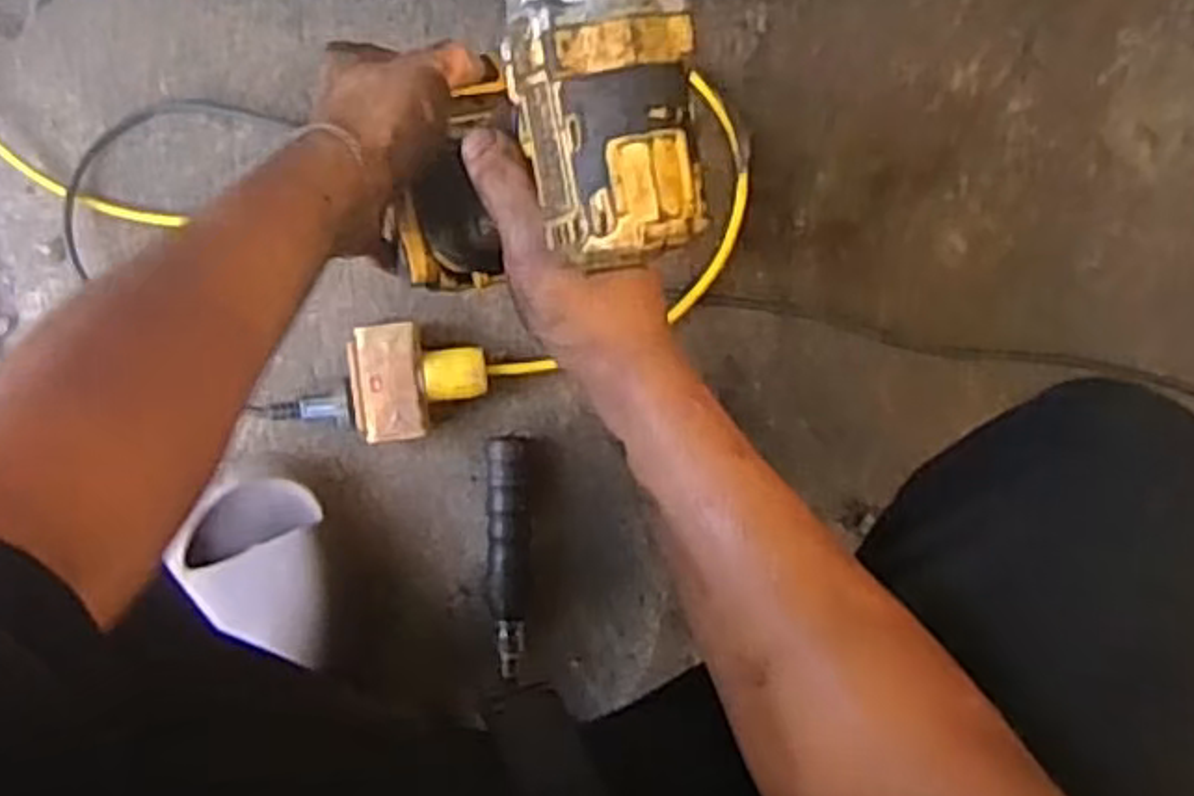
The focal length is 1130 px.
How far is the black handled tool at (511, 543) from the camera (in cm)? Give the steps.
Edges: (508, 434), (508, 683)
True size parallel to the image plane ~ 17.0 cm
Size in the image = 683 - 434 = 249 px
Depth = focal length * true size / size in the image = 1130 * 17.0 / 249 = 77.1 cm
